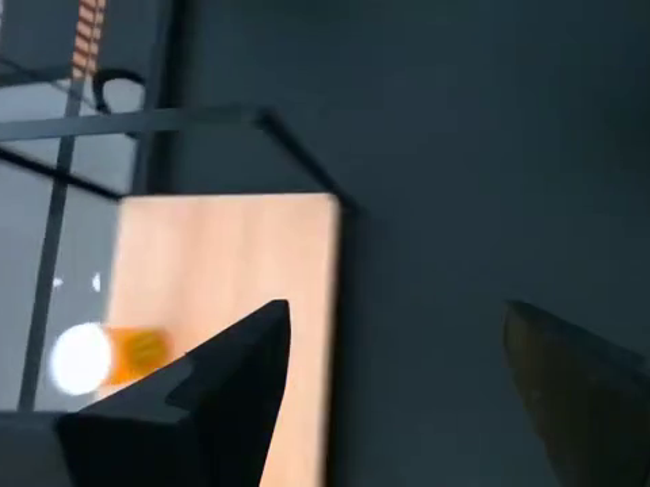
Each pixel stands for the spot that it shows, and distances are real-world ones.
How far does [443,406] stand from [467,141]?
0.683 feet

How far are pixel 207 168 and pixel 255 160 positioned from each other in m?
0.05

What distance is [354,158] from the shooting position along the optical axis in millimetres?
377

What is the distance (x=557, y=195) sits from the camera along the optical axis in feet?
1.05

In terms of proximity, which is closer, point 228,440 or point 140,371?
point 228,440

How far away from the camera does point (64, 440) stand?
0.04 meters

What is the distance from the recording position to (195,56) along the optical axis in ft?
1.48

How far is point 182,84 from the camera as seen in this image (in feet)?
1.48

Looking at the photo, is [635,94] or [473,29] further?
[473,29]

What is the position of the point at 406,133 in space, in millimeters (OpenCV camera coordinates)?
(69, -93, 366)

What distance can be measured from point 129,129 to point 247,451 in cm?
19.4

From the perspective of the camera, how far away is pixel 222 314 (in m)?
0.34

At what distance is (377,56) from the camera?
1.270 feet

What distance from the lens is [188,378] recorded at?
6.9 cm

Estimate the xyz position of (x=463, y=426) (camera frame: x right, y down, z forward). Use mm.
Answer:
(102, 135, 313)

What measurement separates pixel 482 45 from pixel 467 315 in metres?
0.22

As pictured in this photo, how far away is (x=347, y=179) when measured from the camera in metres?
0.38

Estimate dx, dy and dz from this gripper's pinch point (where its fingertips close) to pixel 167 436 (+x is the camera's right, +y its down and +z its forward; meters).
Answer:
(-0.036, 0.003, -0.055)

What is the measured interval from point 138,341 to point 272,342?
27.5cm

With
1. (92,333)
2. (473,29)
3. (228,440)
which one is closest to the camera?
(228,440)

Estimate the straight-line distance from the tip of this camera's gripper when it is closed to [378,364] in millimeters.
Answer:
245

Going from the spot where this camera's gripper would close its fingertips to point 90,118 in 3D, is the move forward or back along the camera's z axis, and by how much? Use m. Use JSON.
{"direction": "forward", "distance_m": 0.130}

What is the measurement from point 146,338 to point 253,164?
17.5 cm

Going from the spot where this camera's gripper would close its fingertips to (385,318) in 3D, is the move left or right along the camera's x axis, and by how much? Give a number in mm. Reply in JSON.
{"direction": "right", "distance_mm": 31}

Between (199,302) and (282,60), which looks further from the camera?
(282,60)

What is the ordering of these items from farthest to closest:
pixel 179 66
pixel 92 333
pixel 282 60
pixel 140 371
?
1. pixel 179 66
2. pixel 282 60
3. pixel 140 371
4. pixel 92 333

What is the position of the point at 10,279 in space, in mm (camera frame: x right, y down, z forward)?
(-1141, 131, 1655)
